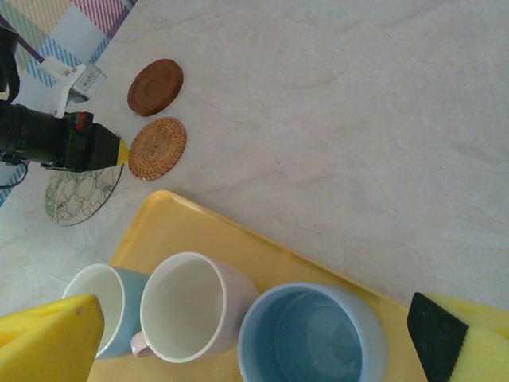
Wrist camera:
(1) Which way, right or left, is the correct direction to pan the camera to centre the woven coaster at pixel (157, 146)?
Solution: Left.
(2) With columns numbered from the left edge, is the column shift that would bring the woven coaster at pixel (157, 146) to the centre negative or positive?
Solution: Positive.
